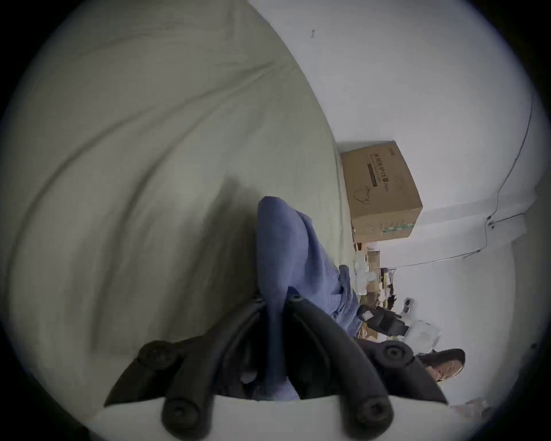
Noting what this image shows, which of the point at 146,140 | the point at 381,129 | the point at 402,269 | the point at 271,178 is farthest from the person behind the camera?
the point at 402,269

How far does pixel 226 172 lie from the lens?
12.8cm

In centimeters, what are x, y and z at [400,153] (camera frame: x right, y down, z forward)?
(92.8, -50.5, 91.6)

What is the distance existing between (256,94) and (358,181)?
1038mm

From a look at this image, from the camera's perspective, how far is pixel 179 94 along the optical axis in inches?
3.36

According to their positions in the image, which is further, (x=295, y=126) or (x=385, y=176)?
(x=385, y=176)

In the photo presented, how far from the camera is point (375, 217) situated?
90.1 centimetres

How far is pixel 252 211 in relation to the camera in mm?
153

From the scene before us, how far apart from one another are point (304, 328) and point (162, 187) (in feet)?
0.35

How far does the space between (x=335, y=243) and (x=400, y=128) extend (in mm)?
1132

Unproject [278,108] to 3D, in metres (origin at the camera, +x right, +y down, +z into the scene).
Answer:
(0.004, -0.196, 0.240)

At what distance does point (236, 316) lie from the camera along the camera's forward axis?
0.234 ft

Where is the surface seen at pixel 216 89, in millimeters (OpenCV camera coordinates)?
(-58, -129, 119)

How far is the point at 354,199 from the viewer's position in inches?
38.87

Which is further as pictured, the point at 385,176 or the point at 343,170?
the point at 343,170

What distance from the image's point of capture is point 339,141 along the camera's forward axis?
1.10 metres

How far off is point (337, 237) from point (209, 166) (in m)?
0.45

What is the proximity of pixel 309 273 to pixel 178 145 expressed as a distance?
165mm

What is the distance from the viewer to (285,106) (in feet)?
0.90

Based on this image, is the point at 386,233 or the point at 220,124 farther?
the point at 386,233

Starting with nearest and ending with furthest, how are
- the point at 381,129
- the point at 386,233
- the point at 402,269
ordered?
the point at 381,129 → the point at 386,233 → the point at 402,269

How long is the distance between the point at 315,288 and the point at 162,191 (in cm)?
16.5

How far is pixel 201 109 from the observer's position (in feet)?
0.34
